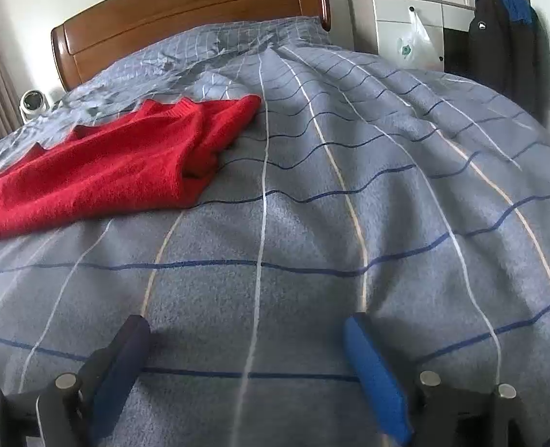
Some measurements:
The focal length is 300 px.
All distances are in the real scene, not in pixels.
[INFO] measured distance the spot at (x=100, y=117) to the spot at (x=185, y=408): 20.7 inches
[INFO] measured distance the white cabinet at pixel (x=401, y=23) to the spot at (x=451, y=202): 59.6 inches
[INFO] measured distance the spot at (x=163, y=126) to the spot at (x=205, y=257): 6.8 inches
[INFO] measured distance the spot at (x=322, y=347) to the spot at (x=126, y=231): 4.8 inches
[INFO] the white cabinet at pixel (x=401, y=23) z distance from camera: 45.2 inches
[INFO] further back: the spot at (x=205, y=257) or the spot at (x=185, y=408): the spot at (x=205, y=257)
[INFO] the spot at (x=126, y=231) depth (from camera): 6.1 inches
